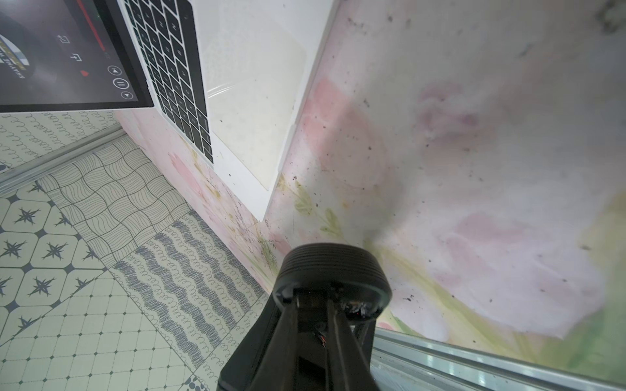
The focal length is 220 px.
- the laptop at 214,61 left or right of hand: left
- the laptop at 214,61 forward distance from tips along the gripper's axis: 11.2 centimeters
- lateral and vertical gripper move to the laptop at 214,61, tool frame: left by 6.9 centimeters, up by 9.5 centimeters
